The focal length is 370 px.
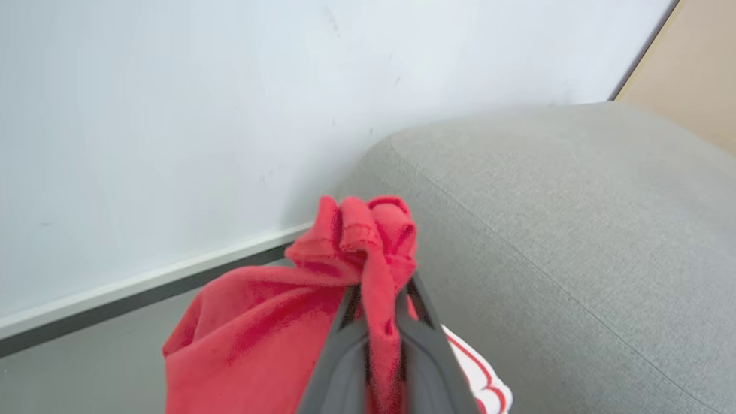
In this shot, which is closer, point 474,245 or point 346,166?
point 474,245

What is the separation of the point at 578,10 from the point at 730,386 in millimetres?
882

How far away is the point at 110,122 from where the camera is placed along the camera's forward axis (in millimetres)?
405

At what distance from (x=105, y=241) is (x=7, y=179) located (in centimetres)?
13.4

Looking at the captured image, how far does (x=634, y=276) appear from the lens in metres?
0.371

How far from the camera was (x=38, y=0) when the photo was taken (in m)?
0.315

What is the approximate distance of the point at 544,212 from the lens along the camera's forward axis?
0.424 m

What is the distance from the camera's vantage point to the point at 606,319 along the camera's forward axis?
1.121 ft

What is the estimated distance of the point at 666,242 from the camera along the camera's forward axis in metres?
0.420

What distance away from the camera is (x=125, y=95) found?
15.75 inches

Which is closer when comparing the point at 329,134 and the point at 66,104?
the point at 66,104

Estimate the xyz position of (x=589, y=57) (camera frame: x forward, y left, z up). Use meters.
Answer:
(1.109, -0.663, 0.448)

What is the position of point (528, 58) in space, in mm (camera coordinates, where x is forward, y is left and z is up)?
(881, -376, 349)

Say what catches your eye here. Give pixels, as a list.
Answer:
- red clothing (247, 387)

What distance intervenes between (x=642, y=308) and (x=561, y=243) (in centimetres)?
9.9

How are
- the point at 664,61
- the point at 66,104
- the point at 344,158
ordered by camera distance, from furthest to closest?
the point at 664,61, the point at 344,158, the point at 66,104

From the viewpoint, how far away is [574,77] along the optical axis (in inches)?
44.40

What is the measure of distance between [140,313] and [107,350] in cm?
7.0
